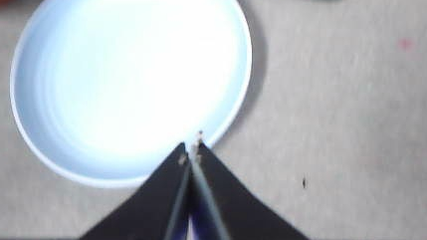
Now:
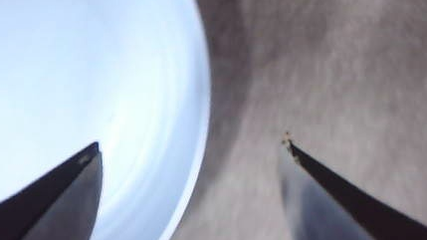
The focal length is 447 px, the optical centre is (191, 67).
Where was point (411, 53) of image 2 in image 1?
[346, 55]
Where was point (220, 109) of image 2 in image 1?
[251, 83]
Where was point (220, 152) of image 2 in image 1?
[250, 105]
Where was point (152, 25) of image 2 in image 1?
[215, 43]
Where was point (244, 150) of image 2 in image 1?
[263, 103]
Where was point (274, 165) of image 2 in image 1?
[280, 110]
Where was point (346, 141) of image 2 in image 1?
[317, 96]
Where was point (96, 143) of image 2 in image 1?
on the gripper
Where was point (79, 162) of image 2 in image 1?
on the gripper
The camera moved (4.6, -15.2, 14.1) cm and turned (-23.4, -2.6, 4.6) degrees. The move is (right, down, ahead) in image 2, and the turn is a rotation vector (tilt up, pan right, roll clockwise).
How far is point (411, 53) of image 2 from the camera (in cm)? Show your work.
Match in image 1: (346, 55)
Lens distortion: small
With the camera's turn undone = (346, 55) rotated by (23.4, 2.6, -4.6) degrees = (378, -159)
Disparity in y = -159 - 53 = -212 px
Pixels from centre = -159 - 67 = -226 px
Depth = (focal length × move down - pixels from centre × move ahead) / disparity = (447 × (-15.2) - (-226) × 14.1) / (-212) = (-6794.4 - (-3186.6)) / (-212) = -3607.8 / (-212) = 17.0 cm
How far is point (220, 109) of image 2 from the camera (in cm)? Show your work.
Match in image 1: (251, 83)
Lens distortion: small
With the camera's turn undone = (251, 83) rotated by (23.4, 2.6, -4.6) degrees = (271, -115)
Disparity in y = -115 - 109 = -224 px
Pixels from centre = -115 - 67 = -182 px
Depth = (focal length × move down - pixels from centre × move ahead) / disparity = (447 × (-15.2) - (-182) × 14.1) / (-224) = (-6794.4 - (-2566.2)) / (-224) = -4228.2 / (-224) = 18.9 cm
